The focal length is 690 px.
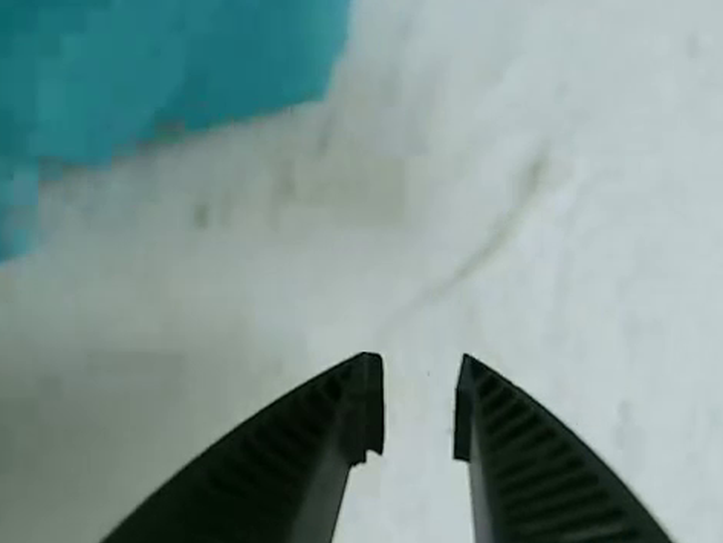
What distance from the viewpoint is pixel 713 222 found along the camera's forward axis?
0.162 metres

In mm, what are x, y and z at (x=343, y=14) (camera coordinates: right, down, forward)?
(-4, -58, 157)

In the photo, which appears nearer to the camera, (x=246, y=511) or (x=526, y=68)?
(x=246, y=511)

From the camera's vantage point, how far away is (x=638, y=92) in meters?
0.161

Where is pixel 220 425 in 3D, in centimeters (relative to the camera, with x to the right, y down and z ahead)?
(-3.3, 3.7, 16.7)

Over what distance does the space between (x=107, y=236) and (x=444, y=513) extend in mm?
103

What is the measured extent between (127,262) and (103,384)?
0.096 feet

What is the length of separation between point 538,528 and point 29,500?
132mm

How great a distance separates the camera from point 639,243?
16.2 cm

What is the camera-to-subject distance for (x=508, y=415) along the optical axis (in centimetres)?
10.9

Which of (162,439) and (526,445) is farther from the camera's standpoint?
(162,439)

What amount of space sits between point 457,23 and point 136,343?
106 millimetres

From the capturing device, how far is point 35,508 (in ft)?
0.553

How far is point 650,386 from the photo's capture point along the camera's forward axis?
0.536 ft

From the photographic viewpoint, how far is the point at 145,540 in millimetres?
86

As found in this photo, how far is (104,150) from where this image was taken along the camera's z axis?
0.162 meters
